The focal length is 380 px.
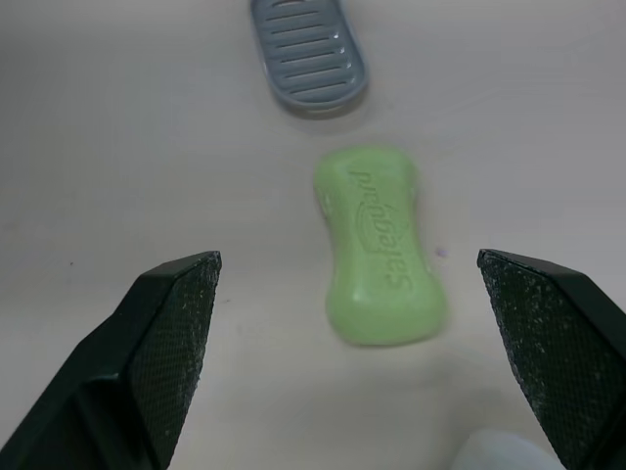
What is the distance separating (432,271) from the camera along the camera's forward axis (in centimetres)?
16.2

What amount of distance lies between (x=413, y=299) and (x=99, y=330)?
118 millimetres

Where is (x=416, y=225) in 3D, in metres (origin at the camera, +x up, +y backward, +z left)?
(0.005, -0.168, -0.045)

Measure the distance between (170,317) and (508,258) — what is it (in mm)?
75

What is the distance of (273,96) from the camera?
0.678 feet

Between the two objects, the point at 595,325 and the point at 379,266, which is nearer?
the point at 595,325

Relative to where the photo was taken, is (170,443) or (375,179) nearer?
(170,443)

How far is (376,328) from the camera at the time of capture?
14.9cm

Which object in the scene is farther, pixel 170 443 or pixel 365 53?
pixel 365 53

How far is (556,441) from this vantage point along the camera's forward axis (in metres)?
0.07

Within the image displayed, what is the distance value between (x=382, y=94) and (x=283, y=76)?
5.6 centimetres

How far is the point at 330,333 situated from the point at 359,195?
6.1 cm

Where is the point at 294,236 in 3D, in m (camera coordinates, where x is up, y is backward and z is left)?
(0.000, -0.171, 0.009)

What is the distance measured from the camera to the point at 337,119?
198 millimetres

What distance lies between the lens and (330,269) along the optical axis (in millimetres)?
167

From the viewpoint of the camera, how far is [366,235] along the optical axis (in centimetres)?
16.4

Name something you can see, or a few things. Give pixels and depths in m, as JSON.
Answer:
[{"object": "soap", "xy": [378, 245], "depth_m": 0.162}, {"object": "tray", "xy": [308, 54], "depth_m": 0.217}]

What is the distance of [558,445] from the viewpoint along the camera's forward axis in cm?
7.1
